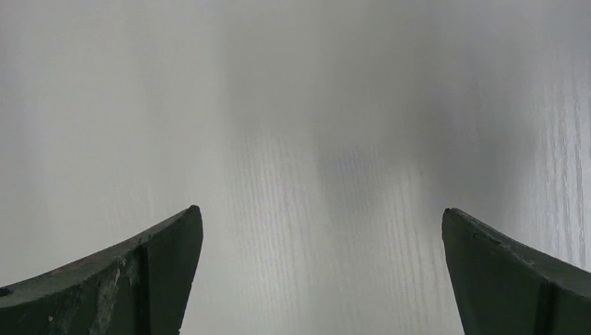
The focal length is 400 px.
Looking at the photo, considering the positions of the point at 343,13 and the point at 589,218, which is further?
the point at 343,13

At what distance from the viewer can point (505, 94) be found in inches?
6.75

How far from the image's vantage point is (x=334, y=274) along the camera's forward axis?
22.2 cm

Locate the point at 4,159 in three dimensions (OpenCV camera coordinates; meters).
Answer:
(-0.235, -0.007, 0.345)

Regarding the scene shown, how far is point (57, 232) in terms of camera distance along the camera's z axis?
1.073 feet

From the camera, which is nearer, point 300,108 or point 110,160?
point 300,108

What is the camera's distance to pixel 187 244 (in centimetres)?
13.5

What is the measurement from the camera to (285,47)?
218mm

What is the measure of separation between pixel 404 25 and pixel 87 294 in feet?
0.553

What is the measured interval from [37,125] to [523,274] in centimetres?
34.5

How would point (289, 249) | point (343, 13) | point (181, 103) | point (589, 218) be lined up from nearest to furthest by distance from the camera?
1. point (589, 218)
2. point (343, 13)
3. point (289, 249)
4. point (181, 103)

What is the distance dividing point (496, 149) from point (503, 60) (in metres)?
0.040

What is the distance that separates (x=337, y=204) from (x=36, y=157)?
24.9cm

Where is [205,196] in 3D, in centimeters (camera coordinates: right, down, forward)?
(-5.5, 1.8, 25.6)

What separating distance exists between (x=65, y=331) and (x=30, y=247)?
0.323m

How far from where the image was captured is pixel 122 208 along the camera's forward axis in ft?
0.954

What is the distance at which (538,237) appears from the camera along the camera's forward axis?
173 mm

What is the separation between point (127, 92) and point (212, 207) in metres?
0.096

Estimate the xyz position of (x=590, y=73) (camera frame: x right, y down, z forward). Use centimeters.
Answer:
(12.3, -3.9, 15.5)

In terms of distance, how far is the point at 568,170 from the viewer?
16.4 cm

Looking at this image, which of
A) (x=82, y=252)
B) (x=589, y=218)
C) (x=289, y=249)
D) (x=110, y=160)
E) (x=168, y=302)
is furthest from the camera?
(x=82, y=252)

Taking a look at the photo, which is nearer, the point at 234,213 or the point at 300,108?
the point at 300,108

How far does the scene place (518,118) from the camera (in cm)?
17.0
